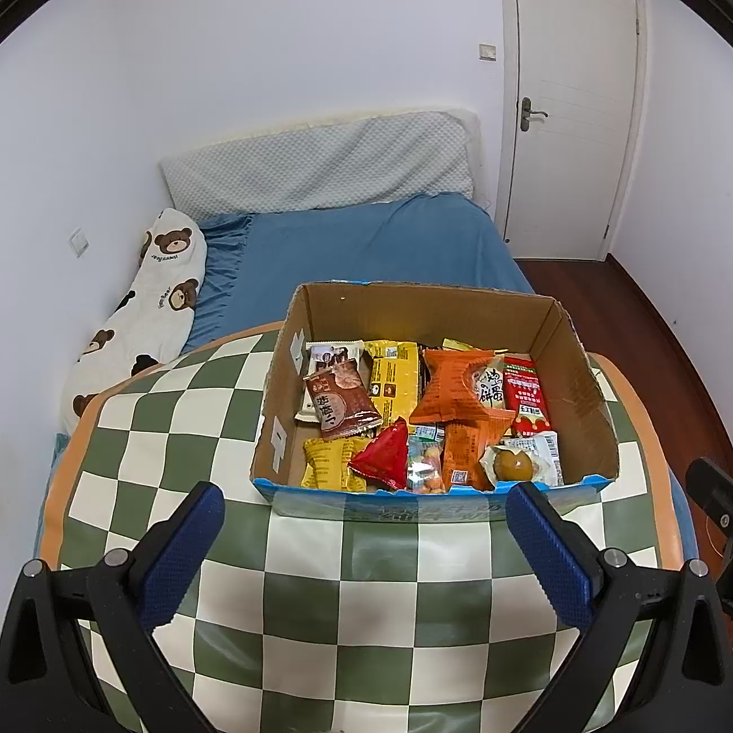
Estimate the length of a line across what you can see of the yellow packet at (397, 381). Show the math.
Real size ≈ 5.9 cm
Edge pixels: (369, 384), (419, 380)
Size in the image = √((419 - 369)² + (384 - 380)²) = 50 px
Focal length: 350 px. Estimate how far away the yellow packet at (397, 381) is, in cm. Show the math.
Depth = focal length × real size / size in the image = 350 × 5.9 / 50 = 41.3 cm
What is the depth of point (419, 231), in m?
1.274
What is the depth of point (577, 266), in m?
1.804
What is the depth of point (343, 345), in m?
0.432
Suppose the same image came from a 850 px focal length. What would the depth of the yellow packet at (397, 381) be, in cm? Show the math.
Depth = focal length × real size / size in the image = 850 × 5.9 / 50 = 100.3 cm
